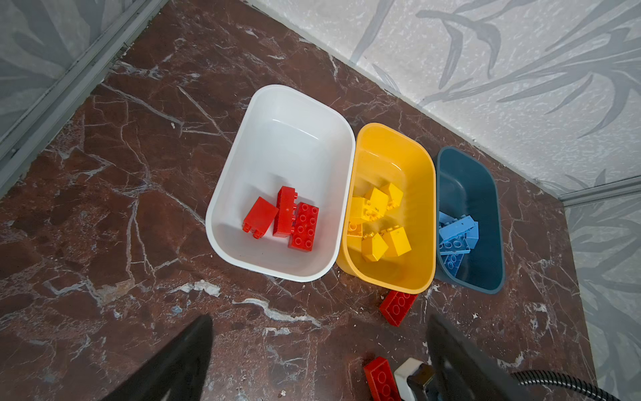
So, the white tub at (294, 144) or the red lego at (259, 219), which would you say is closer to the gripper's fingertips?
The red lego
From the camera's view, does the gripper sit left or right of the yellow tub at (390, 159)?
Left
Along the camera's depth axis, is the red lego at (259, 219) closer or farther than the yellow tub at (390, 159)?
Closer
